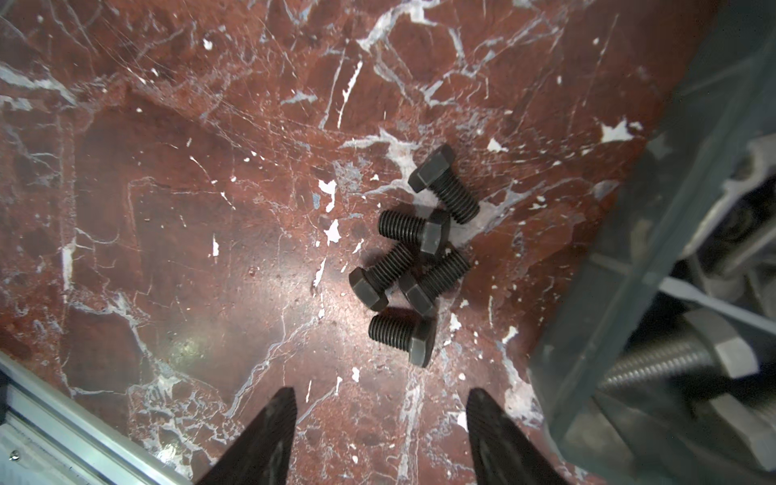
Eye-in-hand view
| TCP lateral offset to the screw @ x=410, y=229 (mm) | 14 right |
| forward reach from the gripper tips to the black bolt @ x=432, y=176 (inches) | 2.3 |
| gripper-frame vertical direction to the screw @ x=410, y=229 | up |
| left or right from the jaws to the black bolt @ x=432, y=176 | right |
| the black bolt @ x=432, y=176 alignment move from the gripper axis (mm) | 22 right / 59 up |
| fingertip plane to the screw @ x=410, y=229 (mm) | 59 |
